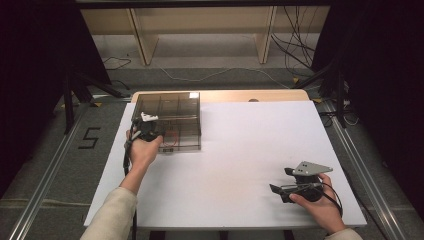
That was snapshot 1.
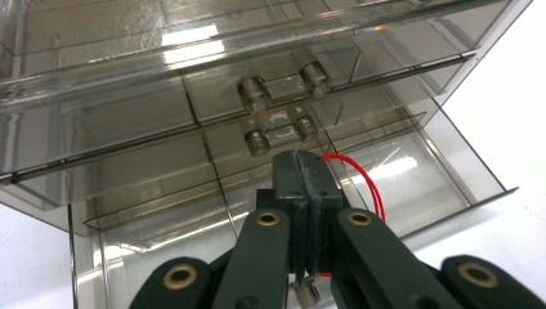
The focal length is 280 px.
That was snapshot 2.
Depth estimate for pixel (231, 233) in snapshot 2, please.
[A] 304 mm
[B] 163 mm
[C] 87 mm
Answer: [B] 163 mm
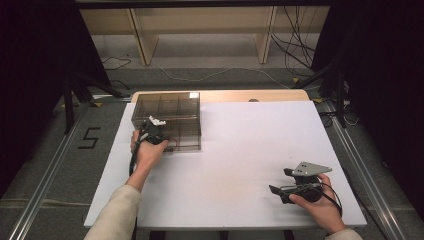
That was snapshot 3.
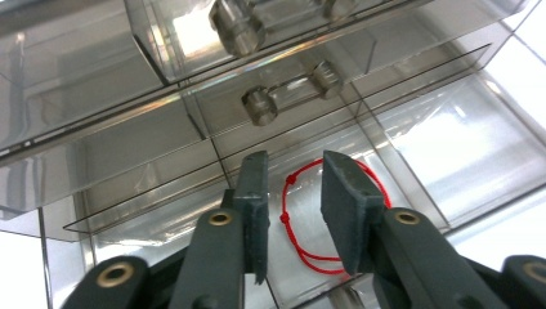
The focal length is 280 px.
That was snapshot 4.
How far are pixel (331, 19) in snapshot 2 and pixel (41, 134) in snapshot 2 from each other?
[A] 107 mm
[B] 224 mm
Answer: [A] 107 mm
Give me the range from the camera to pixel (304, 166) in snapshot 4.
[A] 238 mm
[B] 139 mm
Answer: [B] 139 mm
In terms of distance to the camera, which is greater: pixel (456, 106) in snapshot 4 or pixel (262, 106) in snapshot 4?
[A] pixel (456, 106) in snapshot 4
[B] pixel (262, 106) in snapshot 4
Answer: [A] pixel (456, 106) in snapshot 4
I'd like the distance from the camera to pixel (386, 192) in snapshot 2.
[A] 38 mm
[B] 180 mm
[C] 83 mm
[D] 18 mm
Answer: [B] 180 mm
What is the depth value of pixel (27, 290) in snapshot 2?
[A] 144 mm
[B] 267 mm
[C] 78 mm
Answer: [A] 144 mm
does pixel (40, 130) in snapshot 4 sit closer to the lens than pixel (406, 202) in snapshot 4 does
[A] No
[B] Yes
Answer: [B] Yes
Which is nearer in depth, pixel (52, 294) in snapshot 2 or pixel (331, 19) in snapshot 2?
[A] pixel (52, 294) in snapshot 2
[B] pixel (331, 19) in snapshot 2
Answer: [B] pixel (331, 19) in snapshot 2
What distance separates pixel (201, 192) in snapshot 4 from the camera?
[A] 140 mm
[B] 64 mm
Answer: [A] 140 mm
